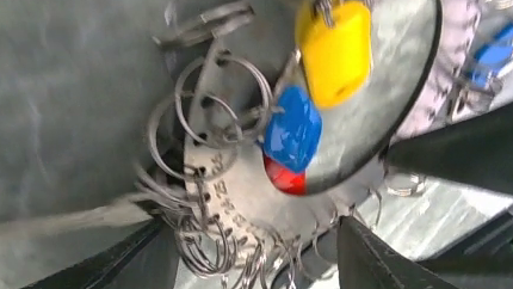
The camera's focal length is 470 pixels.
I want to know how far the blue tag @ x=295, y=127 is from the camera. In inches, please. 5.5 inches
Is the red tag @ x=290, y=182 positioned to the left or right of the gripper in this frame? Right
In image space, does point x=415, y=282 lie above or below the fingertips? Below
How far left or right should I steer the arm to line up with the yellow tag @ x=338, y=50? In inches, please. 0.9 inches to the right
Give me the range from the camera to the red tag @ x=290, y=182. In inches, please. 6.7 inches
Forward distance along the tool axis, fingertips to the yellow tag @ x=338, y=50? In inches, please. 1.1 inches
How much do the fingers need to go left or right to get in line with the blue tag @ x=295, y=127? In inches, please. 0.5 inches to the right
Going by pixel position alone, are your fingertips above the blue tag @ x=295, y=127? No
